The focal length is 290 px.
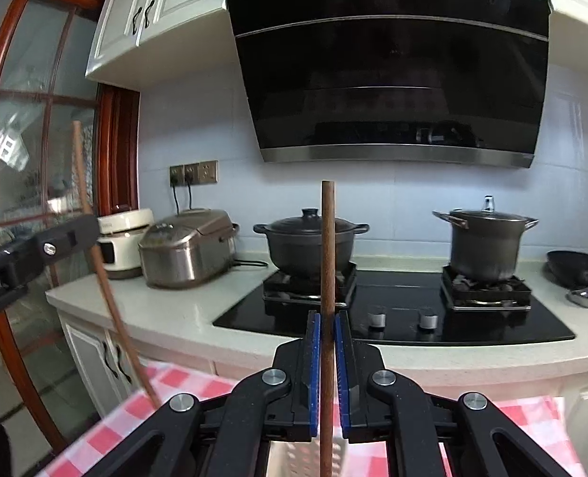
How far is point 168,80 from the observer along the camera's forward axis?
114.3 centimetres

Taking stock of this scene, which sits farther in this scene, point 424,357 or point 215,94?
point 215,94

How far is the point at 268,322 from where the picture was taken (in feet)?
1.996

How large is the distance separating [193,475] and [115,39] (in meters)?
1.305

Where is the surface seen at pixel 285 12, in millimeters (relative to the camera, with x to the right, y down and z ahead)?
(-42, -615, 622)

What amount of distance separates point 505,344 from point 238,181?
1019 mm

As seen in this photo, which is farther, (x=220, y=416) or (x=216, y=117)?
(x=216, y=117)

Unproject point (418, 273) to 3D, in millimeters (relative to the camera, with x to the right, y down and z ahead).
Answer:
(395, 110, 874)

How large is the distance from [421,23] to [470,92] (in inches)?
9.30

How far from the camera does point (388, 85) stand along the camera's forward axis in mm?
699

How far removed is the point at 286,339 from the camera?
543 millimetres

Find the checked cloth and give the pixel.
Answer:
[85, 447]

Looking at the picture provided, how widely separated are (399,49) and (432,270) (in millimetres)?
691

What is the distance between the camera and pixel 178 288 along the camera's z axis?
84.6cm

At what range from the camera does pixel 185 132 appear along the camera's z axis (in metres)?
1.159

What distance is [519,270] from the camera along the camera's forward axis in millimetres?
813

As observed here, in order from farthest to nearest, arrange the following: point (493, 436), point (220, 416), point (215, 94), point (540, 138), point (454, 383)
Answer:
point (215, 94) > point (540, 138) > point (454, 383) > point (220, 416) > point (493, 436)

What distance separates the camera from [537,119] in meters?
0.589
